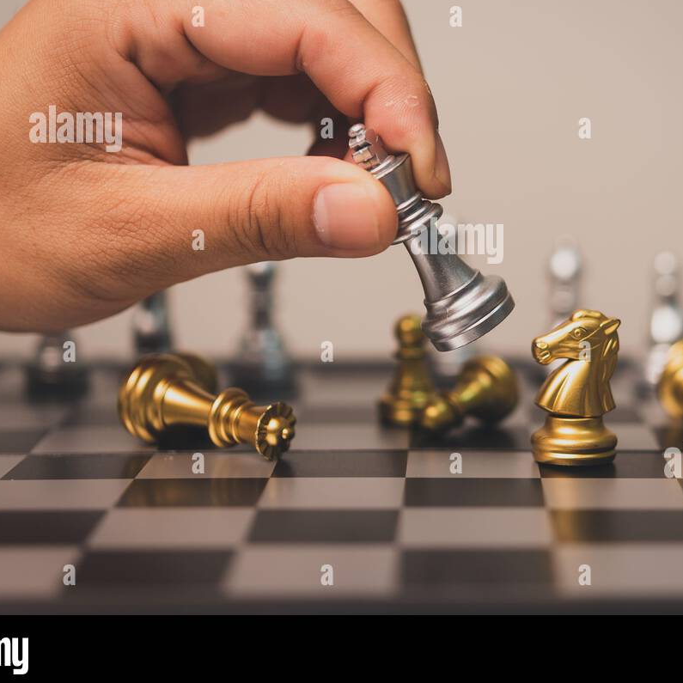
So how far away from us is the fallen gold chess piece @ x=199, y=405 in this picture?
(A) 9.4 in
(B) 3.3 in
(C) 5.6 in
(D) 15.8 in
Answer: (D) 15.8 in
